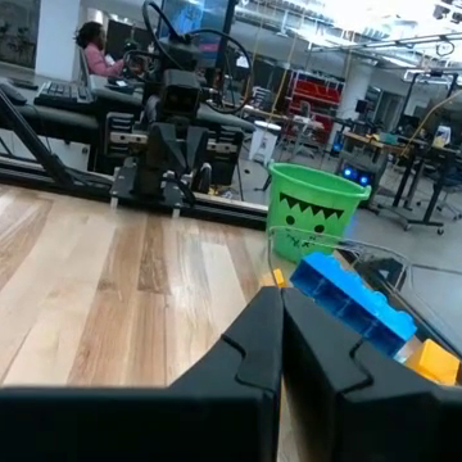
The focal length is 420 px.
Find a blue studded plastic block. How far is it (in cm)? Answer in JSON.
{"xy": [331, 284], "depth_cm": 42.1}
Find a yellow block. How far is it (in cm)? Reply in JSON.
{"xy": [436, 365], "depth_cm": 35.0}
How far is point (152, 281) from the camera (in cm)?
51.0
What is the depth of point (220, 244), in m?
0.680
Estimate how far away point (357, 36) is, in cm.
559.1
